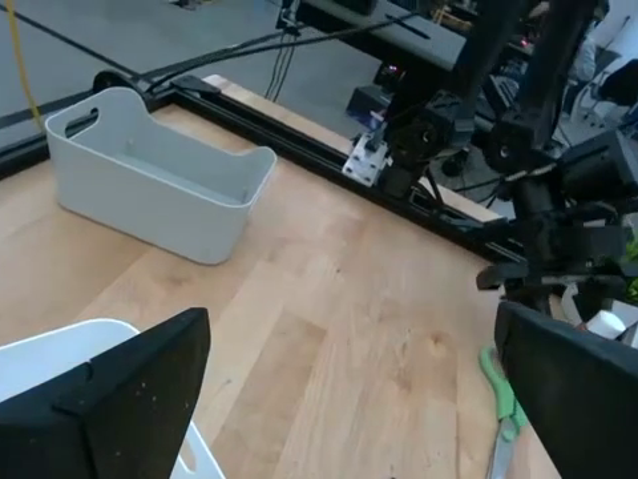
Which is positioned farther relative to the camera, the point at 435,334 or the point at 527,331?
the point at 435,334

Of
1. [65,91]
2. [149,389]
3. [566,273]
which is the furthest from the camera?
[65,91]

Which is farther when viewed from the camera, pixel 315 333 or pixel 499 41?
pixel 499 41

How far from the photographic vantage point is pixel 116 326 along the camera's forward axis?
0.825 feet

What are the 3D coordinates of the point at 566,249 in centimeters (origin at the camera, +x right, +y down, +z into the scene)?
(25.6, 1.0, 44.7)

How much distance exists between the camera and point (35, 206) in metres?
0.40

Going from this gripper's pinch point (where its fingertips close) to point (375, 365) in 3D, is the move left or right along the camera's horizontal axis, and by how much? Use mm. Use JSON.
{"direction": "right", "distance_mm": 45}

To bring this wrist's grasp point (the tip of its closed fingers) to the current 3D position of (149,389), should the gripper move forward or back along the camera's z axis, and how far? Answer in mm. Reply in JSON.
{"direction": "back", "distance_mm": 34}

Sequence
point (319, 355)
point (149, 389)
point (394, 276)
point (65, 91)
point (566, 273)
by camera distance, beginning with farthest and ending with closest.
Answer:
point (65, 91)
point (394, 276)
point (566, 273)
point (319, 355)
point (149, 389)

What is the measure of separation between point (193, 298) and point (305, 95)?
2995mm

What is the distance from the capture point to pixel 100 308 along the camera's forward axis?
13.55 inches

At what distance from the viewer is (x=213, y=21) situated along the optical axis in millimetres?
4014

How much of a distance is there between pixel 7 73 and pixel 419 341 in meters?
2.52

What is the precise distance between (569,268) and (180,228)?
1.310ft

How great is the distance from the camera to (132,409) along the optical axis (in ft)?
0.23

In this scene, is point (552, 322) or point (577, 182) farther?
point (577, 182)

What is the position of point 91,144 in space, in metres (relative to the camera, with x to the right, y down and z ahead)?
(-0.240, -0.100, 0.447)

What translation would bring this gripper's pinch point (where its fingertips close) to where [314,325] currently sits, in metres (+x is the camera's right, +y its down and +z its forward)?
(-0.013, 0.063, 0.308)

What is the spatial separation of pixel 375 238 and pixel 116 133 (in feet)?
1.11

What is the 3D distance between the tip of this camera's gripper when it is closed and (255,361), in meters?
0.27

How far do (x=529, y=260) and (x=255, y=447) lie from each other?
0.35 metres

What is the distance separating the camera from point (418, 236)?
2.061ft

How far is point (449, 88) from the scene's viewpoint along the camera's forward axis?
567 mm

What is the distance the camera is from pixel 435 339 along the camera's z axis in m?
0.47

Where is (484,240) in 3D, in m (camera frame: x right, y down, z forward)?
(0.247, 0.001, 0.648)

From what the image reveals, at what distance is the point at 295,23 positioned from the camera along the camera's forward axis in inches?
43.05

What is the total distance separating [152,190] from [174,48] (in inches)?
128.80
